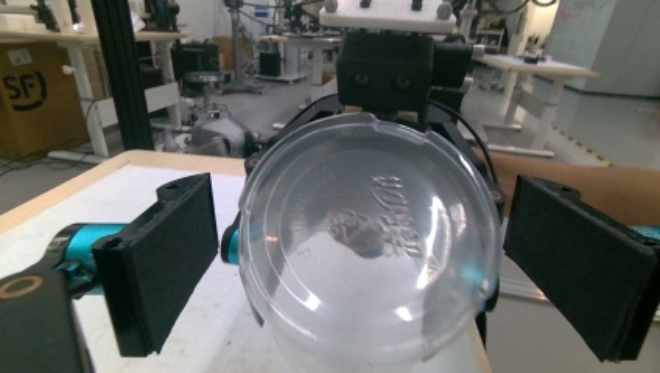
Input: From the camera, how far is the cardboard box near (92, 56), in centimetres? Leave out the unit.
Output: 186.7
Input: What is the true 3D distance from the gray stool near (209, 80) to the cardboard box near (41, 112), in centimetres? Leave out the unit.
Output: 112.5
